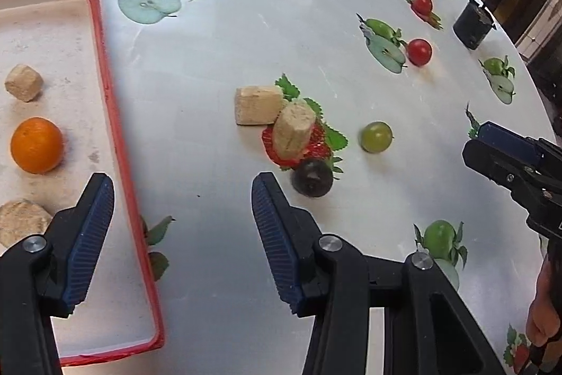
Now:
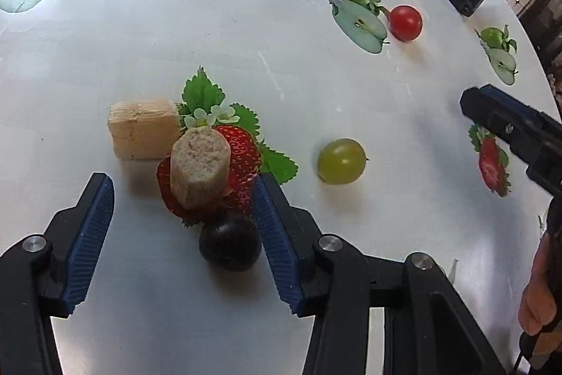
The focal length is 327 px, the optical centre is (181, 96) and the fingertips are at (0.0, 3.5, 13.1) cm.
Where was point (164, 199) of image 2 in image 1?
[267, 153]
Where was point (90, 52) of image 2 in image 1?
[208, 57]
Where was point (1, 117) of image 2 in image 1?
[145, 96]
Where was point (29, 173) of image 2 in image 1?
[175, 133]
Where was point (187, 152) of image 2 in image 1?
[291, 114]
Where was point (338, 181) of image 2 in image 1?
[374, 150]
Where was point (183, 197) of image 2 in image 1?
[283, 148]
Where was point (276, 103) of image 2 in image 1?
[332, 99]
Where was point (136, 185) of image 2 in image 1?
[248, 143]
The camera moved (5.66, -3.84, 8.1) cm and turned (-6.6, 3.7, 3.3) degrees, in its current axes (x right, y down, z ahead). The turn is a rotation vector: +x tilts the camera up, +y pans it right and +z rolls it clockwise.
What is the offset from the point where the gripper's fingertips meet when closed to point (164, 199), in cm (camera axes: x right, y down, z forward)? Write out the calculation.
In image 1: (267, 153)
Lens distortion: small
Corrected for the turn = (267, 153) rotated by (6.6, -3.7, -3.3) degrees = (246, 110)
Shift in y = 110 - 199 = -89 px
Pixels from centre = 110 - 96 = 14 px
Depth = (focal length * move down - pixels from centre * move ahead) / shift = (327 * (-3.84) - 14 * 8.1) / (-89) = (-1255.68 - 113.4) / (-89) = -1369.08 / (-89) = 15.4 cm
Right of the camera = (x - centre x) * depth / focal length = (164 - 181) * 15.4 / 327 = -0.8 cm
Down from the camera = (y - centre y) * depth / focal length = (199 - 96) * 15.4 / 327 = 4.9 cm
Offset = (right, down, depth) - fingertips = (-0.8, 4.9, 15.4) - (0.0, 3.5, 13.1) = (-0.8, 1.4, 2.3) cm
Between the fingers? no
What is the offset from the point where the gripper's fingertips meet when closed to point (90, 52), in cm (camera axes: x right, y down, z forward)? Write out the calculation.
In image 1: (208, 57)
Lens distortion: small
Corrected for the turn = (208, 57) rotated by (6.6, -3.7, -3.3) degrees = (184, 17)
Shift in x = 184 - 90 = 94 px
Pixels from centre = 184 - 181 = 3 px
Depth = (focal length * move right - pixels from centre * move ahead) / shift = (327 * 5.66 - 3 * 8.1) / 94 = (1850.82 - 24.3) / 94 = 1826.52 / 94 = 19.4 cm
Right of the camera ~ -5.6 cm
Down from the camera ~ -2.7 cm
Offset = (right, down, depth) - fingertips = (-5.6, -2.7, 19.4) - (0.0, 3.5, 13.1) = (-5.6, -6.2, 6.3) cm
Between the fingers? no
